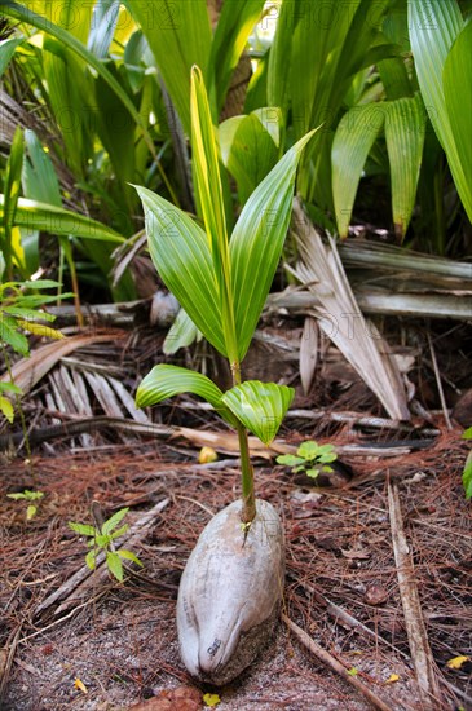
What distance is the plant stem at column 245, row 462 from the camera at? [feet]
3.9
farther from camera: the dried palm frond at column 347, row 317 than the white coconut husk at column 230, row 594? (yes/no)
Yes.
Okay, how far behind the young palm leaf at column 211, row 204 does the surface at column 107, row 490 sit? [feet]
1.4
